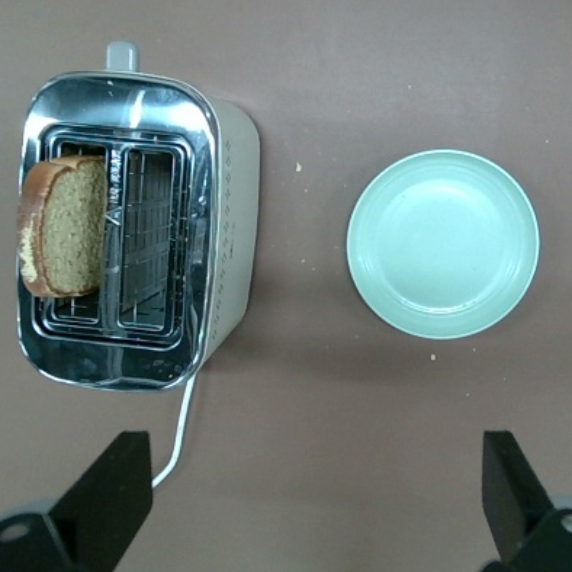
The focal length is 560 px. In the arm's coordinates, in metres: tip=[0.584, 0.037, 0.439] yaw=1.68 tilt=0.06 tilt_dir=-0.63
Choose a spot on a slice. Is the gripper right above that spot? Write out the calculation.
Slice: pixel (64, 193)
Going straight down, the gripper lands at: (362, 234)
Error right in the picture ≈ -0.207 m
Error up in the picture ≈ 0.061 m
Picture right, in the arm's axes = (cos(yaw), sin(yaw)) = (cos(1.68), sin(1.68)) = (-0.109, 0.994)
Picture up, in the arm's axes = (-sin(yaw), cos(yaw)) = (-0.994, -0.109)
Move = error right × picture right + error up × picture up = -0.207 × (-0.109, 0.994) + 0.061 × (-0.994, -0.109) = (-0.038, -0.212) m
New position = tip + move = (0.584, 0.037) + (-0.038, -0.212) = (0.546, -0.175) m
Length of the move = √((-0.038)² + (-0.212)²) = 0.215 m
Lined up (within 0.02 m)? 0.215 ≥ 0.02, so no
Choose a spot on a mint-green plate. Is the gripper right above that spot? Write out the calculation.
Mint-green plate: pixel (442, 237)
Going straight down, the gripper lands at: (362, 234)
Error right in the picture ≈ 0.084 m
Error up in the picture ≈ -0.005 m
Picture right, in the arm's axes = (cos(yaw), sin(yaw)) = (cos(1.68), sin(1.68)) = (-0.109, 0.994)
Picture up, in the arm's axes = (-sin(yaw), cos(yaw)) = (-0.994, -0.109)
Move = error right × picture right + error up × picture up = 0.084 × (-0.109, 0.994) + (-0.005) × (-0.994, -0.109) = (-0.004, 0.084) m
New position = tip + move = (0.584, 0.037) + (-0.004, 0.084) = (0.580, 0.121) m
Length of the move = √((-0.004)² + 0.084²) = 0.084 m
Lined up (within 0.02 m)? 0.084 ≥ 0.02, so no
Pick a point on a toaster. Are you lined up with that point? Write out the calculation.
Toaster: pixel (180, 150)
Going straight down, the gripper lands at: (362, 234)
Error right in the picture ≈ -0.128 m
Error up in the picture ≈ 0.089 m
Picture right, in the arm's axes = (cos(yaw), sin(yaw)) = (cos(1.68), sin(1.68)) = (-0.109, 0.994)
Picture up, in the arm's axes = (-sin(yaw), cos(yaw)) = (-0.994, -0.109)
Move = error right × picture right + error up × picture up = -0.128 × (-0.109, 0.994) + 0.089 × (-0.994, -0.109) = (-0.075, -0.137) m
New position = tip + move = (0.584, 0.037) + (-0.075, -0.137) = (0.509, -0.100) m
Length of the move = √((-0.075)² + (-0.137)²) = 0.156 m
Lined up (within 0.02 m)? 0.156 ≥ 0.02, so no
